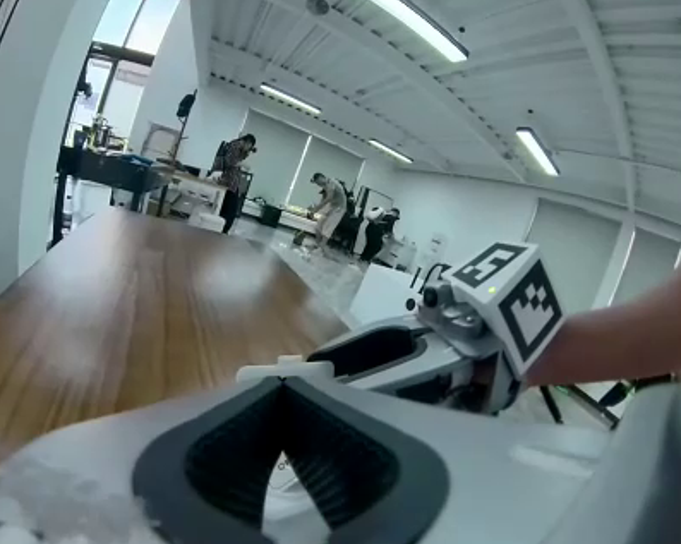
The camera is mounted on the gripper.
Question: Based on this photo, what's the distance between the point at (457, 150) and the point at (213, 100)? Measure in meters.
Answer: 4.78

Question: If I'm looking through this camera, how far away is the point at (213, 100)? Measure in meters.
Answer: 4.06

Question: Where along the depth axis is the point at (220, 321), counting from the camera? Measure in meters.
Answer: 0.38

Question: How far is the point at (379, 146) from me, looking through this camera? Measure in meters.
Answer: 4.85

Question: Let me know the depth of the point at (98, 105). Measure in meters.
Answer: 3.19

